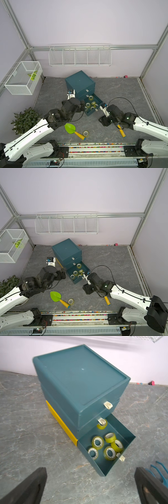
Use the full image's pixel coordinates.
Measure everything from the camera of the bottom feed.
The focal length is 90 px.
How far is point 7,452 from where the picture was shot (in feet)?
1.14

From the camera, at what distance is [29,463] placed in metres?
0.34

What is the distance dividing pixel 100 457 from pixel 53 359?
1.117ft

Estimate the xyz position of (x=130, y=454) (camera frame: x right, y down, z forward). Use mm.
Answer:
(192, 131, 378)

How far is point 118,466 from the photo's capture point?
0.35 metres

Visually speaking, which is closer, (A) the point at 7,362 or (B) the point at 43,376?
(B) the point at 43,376

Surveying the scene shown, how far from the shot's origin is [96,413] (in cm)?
25.8

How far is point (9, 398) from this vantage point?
458 millimetres

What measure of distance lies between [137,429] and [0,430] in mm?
581

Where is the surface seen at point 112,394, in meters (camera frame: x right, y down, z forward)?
(0.076, -0.062, 0.241)

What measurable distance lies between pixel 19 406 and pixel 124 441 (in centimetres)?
48.9

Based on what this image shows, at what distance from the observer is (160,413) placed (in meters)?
0.50

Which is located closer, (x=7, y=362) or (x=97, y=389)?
(x=97, y=389)

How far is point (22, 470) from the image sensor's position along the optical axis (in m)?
0.32

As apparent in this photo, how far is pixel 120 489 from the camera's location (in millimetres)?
316

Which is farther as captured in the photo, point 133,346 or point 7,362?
point 7,362

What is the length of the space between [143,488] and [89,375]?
237 millimetres
